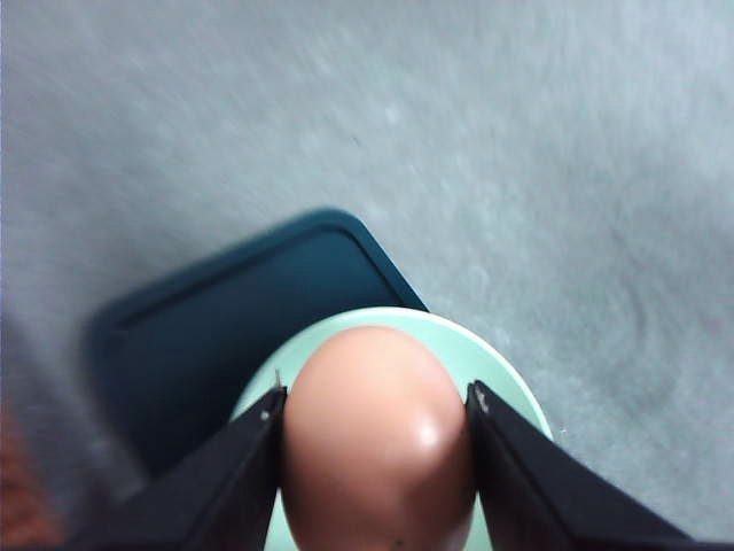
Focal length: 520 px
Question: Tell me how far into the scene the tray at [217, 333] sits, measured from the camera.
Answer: 27.8 cm, roughly.

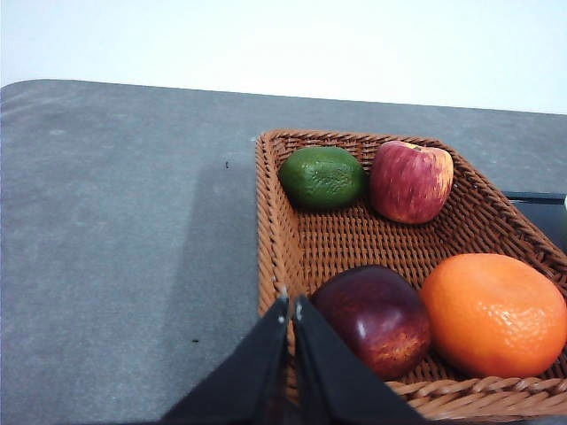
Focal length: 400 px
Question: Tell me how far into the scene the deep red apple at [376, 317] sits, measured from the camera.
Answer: 19.4 cm, roughly.

